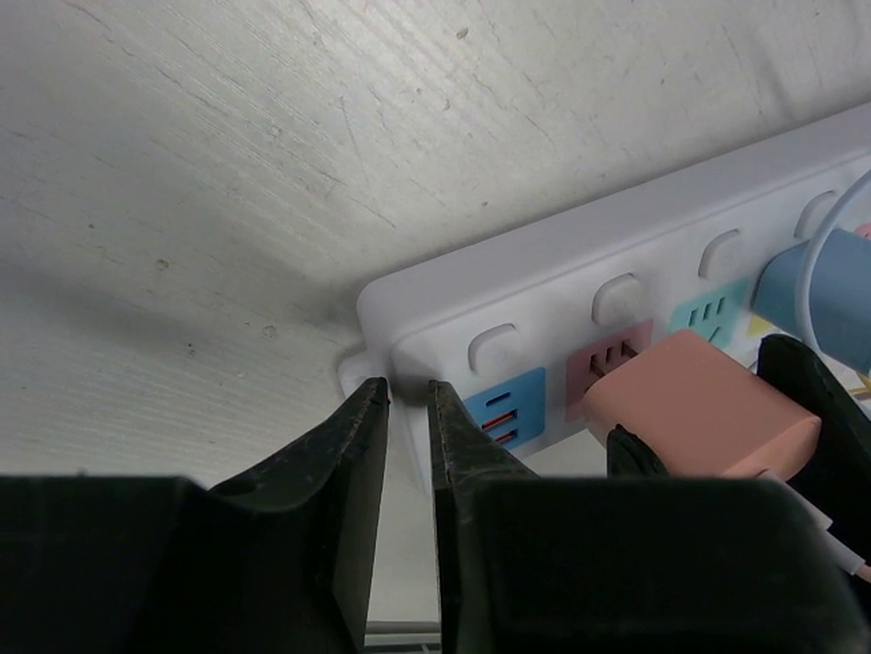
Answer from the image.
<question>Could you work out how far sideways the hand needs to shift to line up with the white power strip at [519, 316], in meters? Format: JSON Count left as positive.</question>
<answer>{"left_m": -0.031}</answer>
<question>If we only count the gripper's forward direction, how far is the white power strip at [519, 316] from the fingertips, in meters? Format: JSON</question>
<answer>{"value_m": 0.015}</answer>
